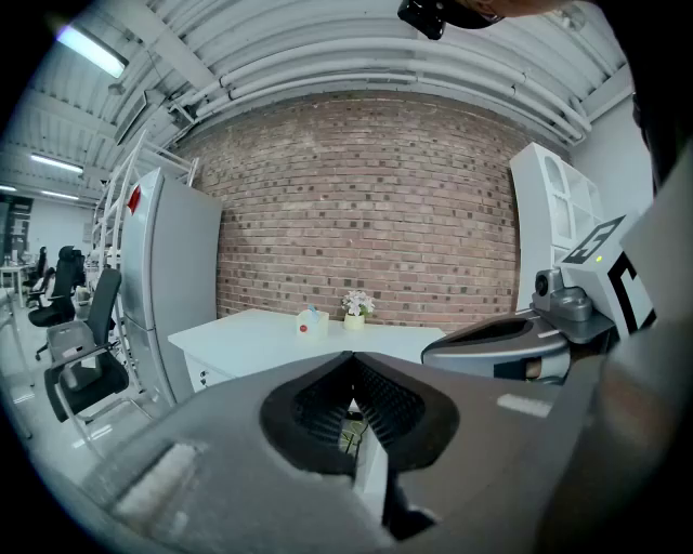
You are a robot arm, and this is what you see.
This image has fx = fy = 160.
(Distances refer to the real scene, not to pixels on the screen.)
Point [339, 142] lies at a distance from point [352, 235] of about 65.6 centimetres.
Point [339, 142] is at a depth of 90.7 centimetres.
In this photo, of point [396, 353] and point [352, 235], the more distant one is point [352, 235].
Measured from the camera, point [412, 284] is 90.1 centimetres away.
